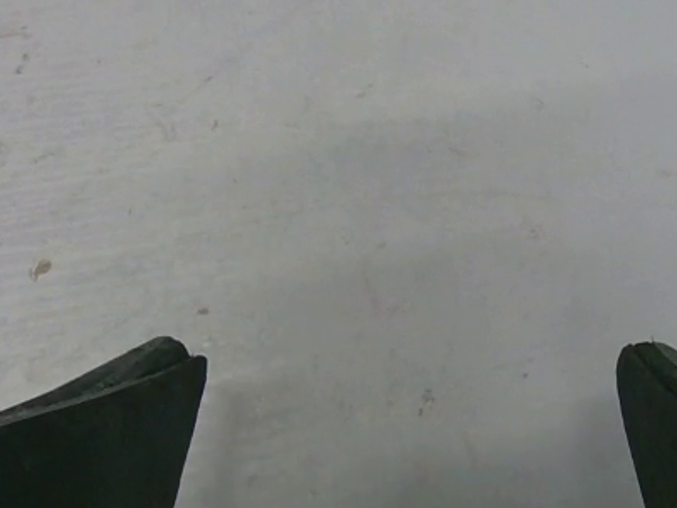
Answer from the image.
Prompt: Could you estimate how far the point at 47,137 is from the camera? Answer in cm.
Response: Estimated at 21.2 centimetres.

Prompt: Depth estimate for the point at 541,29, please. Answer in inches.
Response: The depth is 9.2 inches.

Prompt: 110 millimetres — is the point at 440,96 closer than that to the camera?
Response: nope

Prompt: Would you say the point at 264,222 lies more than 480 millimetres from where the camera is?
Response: nope

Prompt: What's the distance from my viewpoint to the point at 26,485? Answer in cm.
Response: 8.9 centimetres or so.

